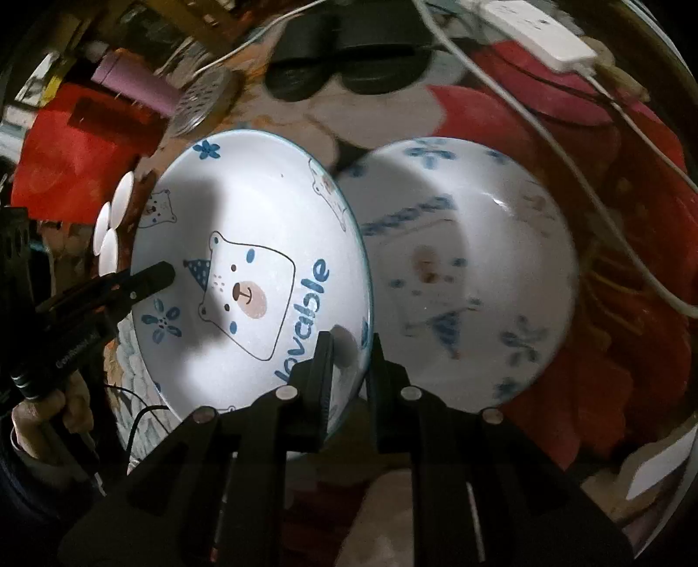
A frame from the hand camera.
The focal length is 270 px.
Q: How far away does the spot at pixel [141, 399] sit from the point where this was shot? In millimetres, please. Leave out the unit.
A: 351
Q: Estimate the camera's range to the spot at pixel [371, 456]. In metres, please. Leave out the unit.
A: 0.197
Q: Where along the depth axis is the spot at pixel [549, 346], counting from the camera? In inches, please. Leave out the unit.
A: 4.7
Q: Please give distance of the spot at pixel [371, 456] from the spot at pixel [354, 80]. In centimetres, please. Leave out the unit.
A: 35.2
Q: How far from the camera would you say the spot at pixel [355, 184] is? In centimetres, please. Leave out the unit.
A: 18.0
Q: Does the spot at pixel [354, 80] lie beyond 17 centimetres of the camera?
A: yes
